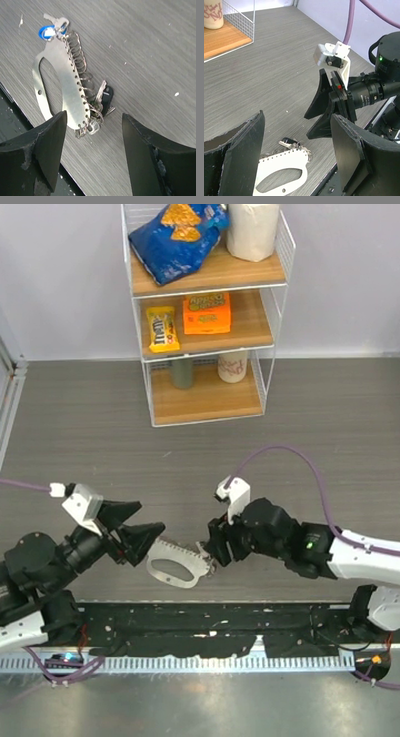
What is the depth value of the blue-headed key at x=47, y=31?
25.7cm, roughly.

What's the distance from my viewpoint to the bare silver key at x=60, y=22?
That's 25.5cm.

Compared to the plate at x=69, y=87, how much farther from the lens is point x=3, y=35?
The gap is 5.1cm.

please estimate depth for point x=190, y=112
Around 20.3cm.

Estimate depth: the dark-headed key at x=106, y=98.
22.4cm.

